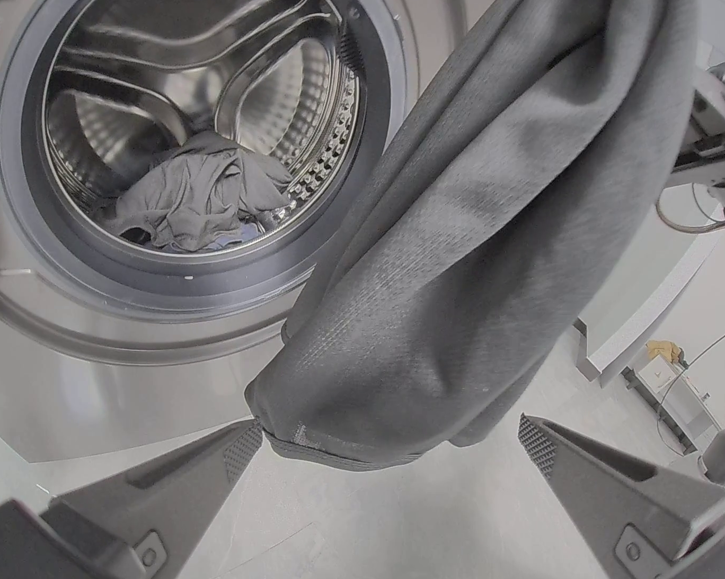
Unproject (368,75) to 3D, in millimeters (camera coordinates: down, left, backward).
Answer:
(-192, -2, -208)

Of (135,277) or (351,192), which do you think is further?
(351,192)

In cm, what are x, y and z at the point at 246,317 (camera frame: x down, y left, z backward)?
(3.2, 12.9, -29.5)

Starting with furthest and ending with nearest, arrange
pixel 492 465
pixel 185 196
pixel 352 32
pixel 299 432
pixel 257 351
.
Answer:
pixel 492 465
pixel 257 351
pixel 185 196
pixel 352 32
pixel 299 432

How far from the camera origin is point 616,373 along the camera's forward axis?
1267 mm

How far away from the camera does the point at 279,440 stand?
0.423ft

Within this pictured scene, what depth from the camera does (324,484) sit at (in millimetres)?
439

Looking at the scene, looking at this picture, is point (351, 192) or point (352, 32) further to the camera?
point (351, 192)

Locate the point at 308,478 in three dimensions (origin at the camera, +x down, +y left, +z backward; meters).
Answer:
(0.340, 0.102, -0.438)

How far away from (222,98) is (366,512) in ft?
2.400

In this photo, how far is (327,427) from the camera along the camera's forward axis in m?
0.117

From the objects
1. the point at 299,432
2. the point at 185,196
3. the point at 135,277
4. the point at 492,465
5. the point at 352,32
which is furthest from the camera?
the point at 492,465

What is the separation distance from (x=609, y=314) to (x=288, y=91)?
86.82 inches

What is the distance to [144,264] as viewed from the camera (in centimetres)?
23.8

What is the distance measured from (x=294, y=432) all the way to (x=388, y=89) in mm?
258

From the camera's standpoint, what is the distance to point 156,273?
9.75 inches

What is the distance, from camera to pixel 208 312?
0.256 meters

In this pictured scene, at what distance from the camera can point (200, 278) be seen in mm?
277

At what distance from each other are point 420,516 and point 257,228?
0.603 meters

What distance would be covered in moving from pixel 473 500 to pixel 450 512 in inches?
3.10

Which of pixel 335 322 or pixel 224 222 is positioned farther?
pixel 224 222

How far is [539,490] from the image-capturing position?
592mm

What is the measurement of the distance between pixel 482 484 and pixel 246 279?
0.699 meters
